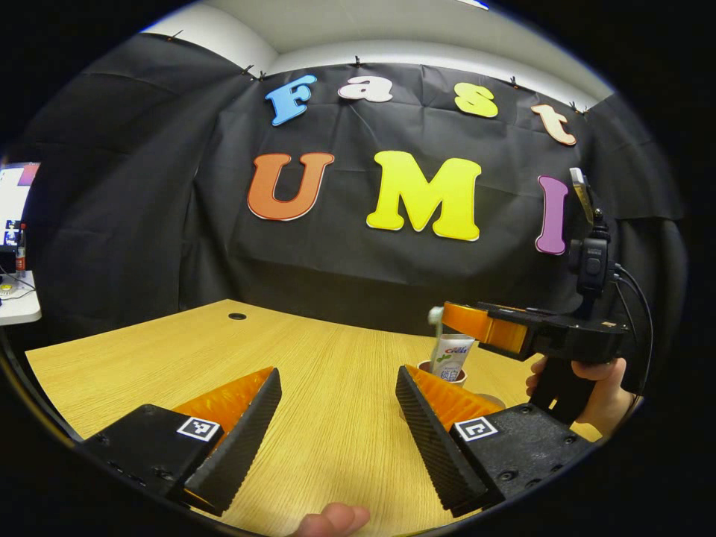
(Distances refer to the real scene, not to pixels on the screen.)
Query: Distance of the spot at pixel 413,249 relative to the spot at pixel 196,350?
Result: 24.9 inches
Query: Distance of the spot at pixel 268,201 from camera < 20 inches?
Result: No
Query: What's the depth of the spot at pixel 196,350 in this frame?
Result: 14.3 inches
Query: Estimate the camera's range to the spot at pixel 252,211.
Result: 28.8 inches
